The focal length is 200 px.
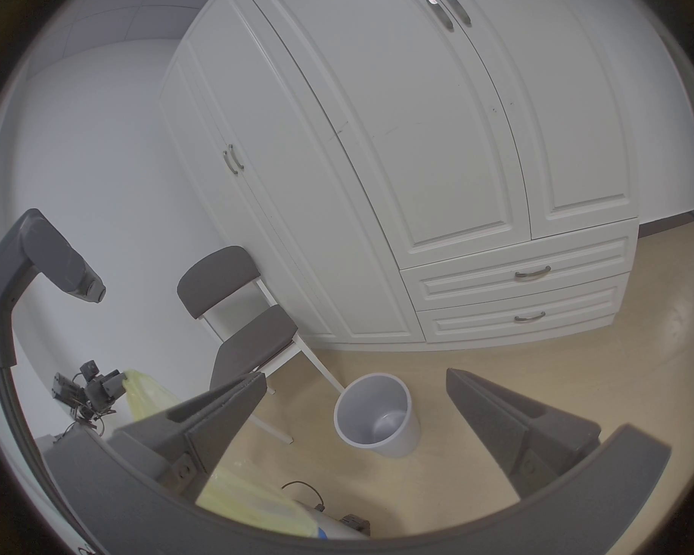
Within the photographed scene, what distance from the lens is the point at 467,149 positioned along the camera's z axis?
1.154 feet

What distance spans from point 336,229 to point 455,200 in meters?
0.362

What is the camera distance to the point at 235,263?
83.0cm

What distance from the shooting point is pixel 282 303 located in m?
1.009

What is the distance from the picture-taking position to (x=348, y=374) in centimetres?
90.8

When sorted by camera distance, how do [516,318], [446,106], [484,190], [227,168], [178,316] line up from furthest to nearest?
[178,316]
[227,168]
[516,318]
[484,190]
[446,106]

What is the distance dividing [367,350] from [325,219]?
688 millimetres

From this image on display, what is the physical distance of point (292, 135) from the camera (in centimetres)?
48.5

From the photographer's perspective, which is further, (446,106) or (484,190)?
(484,190)

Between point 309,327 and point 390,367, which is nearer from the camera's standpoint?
point 390,367

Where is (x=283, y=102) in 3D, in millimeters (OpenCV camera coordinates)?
(-187, -502, 429)

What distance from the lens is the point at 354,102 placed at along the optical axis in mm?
379

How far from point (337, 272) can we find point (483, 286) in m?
0.499

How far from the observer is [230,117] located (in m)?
0.502

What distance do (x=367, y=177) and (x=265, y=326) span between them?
65.7cm

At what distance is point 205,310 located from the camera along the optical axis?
2.549 feet

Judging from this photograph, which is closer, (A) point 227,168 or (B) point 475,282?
(B) point 475,282

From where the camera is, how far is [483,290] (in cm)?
52.8

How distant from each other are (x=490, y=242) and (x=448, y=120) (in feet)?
1.062

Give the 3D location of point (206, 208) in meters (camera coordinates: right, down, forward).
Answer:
(-0.706, -0.342, 0.826)

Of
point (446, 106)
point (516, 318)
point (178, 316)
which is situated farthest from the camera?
point (178, 316)

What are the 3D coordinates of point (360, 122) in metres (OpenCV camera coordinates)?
(0.031, -0.385, 0.406)

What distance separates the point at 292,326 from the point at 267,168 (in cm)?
54.3
